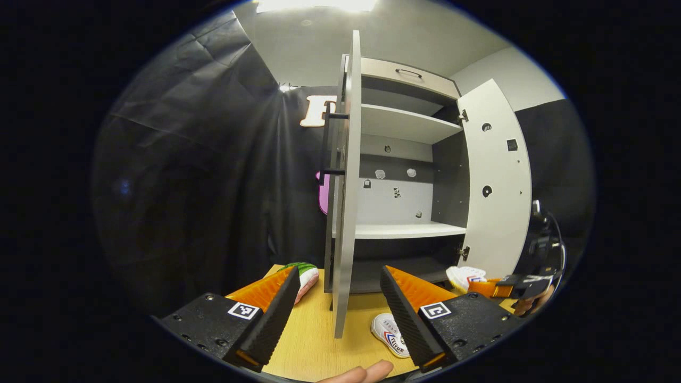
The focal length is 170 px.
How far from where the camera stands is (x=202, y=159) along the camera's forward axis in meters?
0.426

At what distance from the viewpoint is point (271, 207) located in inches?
39.97

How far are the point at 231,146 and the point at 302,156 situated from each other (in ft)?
1.633

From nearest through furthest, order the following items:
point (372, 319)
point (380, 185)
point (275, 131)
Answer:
point (372, 319) < point (380, 185) < point (275, 131)

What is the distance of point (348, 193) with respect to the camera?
19.0 cm

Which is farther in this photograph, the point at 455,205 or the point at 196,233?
the point at 455,205

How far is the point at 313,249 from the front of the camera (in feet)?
3.436

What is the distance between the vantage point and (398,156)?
751mm

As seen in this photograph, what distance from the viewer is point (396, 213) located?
2.472ft

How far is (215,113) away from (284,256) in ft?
3.293

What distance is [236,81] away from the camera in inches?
18.12

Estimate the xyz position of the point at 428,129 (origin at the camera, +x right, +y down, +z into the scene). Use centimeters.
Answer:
(36.2, -30.1, 58.2)

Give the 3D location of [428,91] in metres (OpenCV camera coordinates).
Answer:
(0.347, -0.458, 0.482)

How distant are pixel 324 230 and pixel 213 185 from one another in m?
0.724

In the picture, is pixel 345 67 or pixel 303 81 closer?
pixel 345 67

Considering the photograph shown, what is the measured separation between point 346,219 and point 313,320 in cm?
44.2

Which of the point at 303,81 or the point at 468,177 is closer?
the point at 468,177

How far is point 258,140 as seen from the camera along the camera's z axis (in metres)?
0.876

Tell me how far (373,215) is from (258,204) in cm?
66.5

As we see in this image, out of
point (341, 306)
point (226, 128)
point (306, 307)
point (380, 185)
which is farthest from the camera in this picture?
point (380, 185)

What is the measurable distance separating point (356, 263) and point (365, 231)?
0.723ft

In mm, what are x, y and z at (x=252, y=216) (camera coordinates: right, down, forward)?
(-494, 146, 876)

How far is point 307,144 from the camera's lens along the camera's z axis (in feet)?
3.408
